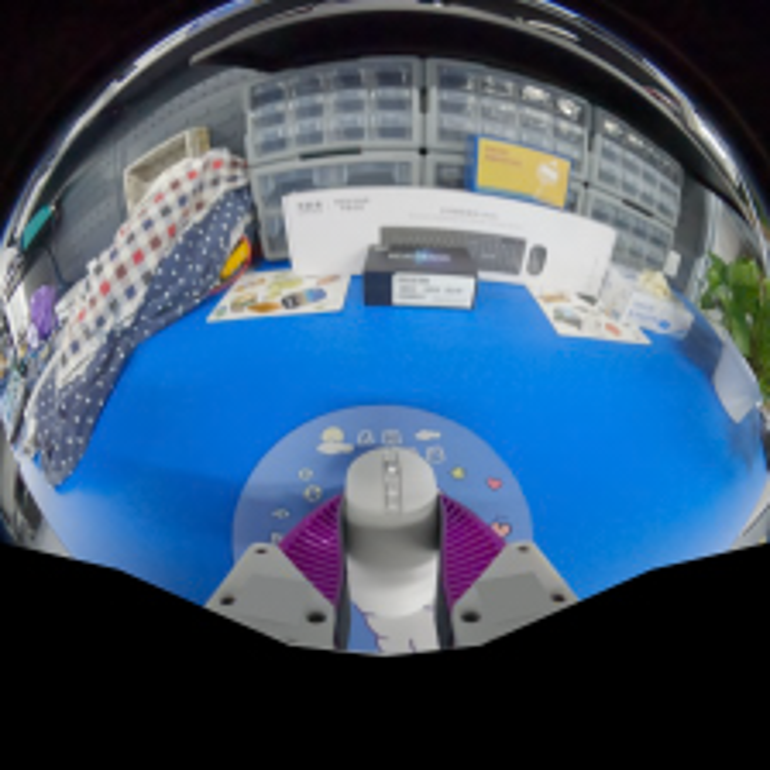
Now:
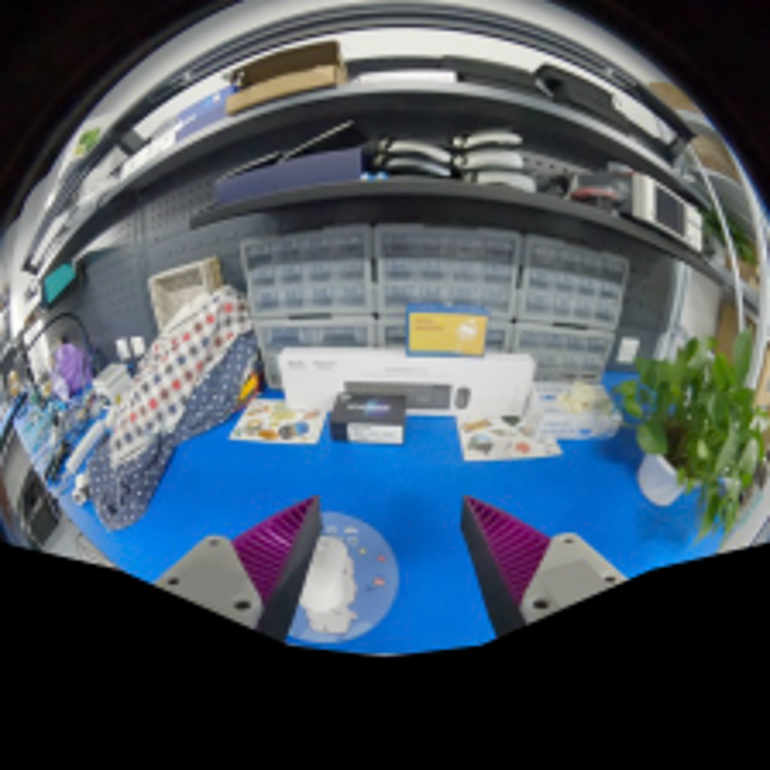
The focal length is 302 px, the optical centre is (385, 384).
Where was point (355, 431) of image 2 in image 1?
[403, 286]
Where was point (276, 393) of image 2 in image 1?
[276, 264]
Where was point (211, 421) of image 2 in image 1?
[183, 303]
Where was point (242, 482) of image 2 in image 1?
[223, 376]
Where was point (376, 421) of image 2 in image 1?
[435, 270]
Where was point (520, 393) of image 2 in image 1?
[599, 267]
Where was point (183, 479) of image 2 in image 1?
[139, 387]
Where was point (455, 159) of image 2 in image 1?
out of view
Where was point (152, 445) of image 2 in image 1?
[102, 348]
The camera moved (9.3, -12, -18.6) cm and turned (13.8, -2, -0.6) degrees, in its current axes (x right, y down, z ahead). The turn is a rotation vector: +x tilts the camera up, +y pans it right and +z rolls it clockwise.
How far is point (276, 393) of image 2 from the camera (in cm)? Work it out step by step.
Same point in image 1: (276, 264)
Lens distortion: too large to triangulate
Estimated depth ≈ 73.3 cm
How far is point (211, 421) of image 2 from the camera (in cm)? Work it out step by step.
Same point in image 1: (183, 303)
Lens distortion: too large to triangulate
Estimated depth ≈ 60.3 cm
